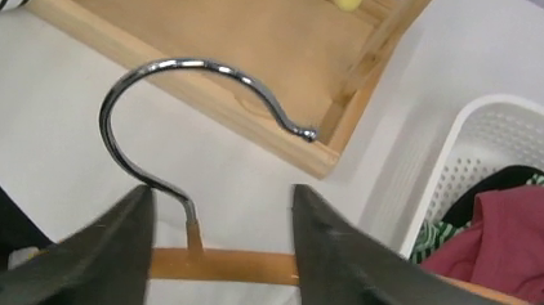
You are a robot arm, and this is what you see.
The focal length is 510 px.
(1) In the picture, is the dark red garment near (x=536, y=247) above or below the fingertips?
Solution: Below.
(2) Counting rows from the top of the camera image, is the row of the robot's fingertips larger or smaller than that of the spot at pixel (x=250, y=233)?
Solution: Smaller.
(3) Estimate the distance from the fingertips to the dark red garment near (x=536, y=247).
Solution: 17.0in.
